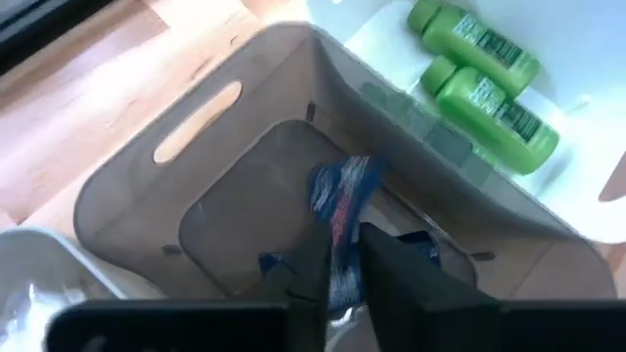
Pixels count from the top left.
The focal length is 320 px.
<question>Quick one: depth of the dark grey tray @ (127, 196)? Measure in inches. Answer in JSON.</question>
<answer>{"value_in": 5.8}</answer>
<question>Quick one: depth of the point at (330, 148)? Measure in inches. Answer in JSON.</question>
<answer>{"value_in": 8.7}</answer>
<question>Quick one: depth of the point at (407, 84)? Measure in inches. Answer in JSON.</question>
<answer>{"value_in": 9.3}</answer>
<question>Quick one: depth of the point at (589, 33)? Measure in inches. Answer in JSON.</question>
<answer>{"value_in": 7.8}</answer>
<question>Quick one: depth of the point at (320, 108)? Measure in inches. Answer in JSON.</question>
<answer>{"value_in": 8.1}</answer>
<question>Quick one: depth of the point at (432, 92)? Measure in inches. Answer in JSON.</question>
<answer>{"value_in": 8.8}</answer>
